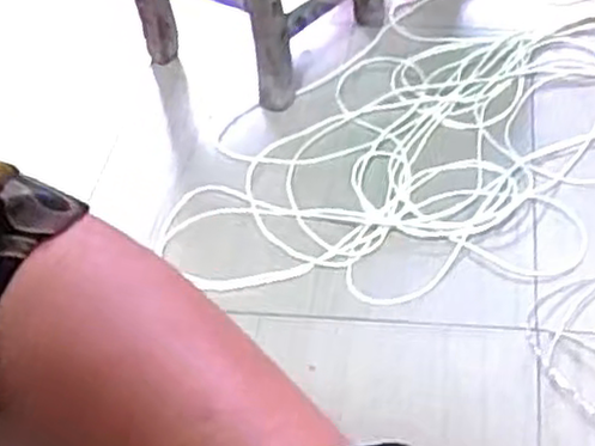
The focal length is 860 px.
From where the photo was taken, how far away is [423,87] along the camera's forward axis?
4.139 feet

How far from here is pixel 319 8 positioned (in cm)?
125.9

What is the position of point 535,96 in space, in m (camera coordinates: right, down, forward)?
(0.356, -0.191, 1.256)

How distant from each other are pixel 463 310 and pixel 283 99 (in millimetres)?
443

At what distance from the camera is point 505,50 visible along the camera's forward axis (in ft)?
4.355

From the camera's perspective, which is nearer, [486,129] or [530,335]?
[530,335]

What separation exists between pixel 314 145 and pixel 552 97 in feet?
1.216

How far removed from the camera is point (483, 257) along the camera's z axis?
1.061 metres

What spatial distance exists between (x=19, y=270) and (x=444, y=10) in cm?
126.3

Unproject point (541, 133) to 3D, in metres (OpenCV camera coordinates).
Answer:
(0.353, -0.131, 1.214)

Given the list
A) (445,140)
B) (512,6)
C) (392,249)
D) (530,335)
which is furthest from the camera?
(512,6)

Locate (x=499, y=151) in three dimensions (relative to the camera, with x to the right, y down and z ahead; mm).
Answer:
(284, -102, 1186)

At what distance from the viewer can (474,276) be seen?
104.2 cm

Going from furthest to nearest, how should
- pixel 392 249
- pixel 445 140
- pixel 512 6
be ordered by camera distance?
pixel 512 6, pixel 445 140, pixel 392 249

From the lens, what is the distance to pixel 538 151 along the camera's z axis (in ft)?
3.834

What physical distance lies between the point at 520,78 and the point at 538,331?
0.466 m

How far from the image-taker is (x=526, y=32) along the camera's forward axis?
1355 mm

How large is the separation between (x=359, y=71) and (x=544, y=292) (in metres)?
0.474

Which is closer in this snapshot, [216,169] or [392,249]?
[392,249]

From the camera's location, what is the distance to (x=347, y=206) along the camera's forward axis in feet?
3.678

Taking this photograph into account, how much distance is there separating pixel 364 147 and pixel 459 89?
0.181 metres

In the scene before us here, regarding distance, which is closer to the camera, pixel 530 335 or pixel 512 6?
pixel 530 335

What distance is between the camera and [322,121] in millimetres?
1252
